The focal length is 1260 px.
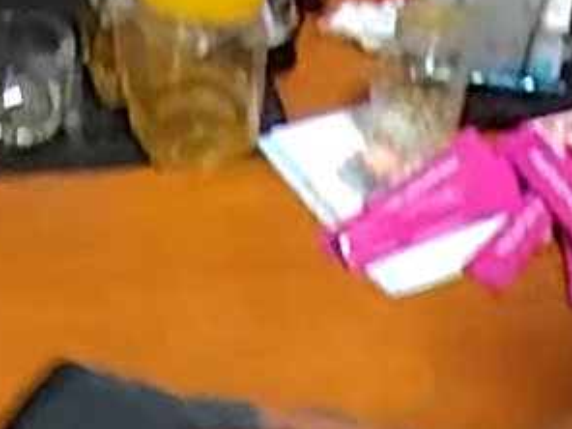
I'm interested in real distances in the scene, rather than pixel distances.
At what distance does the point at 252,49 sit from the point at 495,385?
238mm

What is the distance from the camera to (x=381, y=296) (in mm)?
652

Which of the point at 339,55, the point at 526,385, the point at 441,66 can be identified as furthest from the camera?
the point at 339,55

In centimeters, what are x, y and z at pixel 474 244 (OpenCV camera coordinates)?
(10.0, 1.6, 67.9)

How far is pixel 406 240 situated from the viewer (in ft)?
2.216

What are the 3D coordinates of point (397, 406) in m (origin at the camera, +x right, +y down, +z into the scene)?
(0.053, 0.091, 0.612)

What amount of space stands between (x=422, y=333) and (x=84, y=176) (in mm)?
202

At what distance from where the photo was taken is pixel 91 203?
68.2cm

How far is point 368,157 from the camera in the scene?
0.701 m

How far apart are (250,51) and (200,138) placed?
0.067 m

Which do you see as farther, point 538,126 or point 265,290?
point 538,126

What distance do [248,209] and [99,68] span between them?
0.136m

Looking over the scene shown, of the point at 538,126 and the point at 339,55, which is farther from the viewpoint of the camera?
the point at 339,55

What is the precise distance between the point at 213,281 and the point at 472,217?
146mm

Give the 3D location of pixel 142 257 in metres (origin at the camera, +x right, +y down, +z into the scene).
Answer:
(-0.076, 0.023, 0.665)

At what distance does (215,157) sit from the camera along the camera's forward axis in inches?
27.85

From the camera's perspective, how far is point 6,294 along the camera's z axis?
64.2 centimetres

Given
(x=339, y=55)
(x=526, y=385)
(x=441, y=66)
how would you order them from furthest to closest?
(x=339, y=55)
(x=441, y=66)
(x=526, y=385)

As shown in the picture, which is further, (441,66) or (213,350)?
(441,66)

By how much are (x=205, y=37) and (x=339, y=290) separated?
15.0 cm

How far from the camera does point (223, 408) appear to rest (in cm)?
56.2

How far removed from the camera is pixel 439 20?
68.5cm

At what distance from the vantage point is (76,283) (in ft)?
2.141
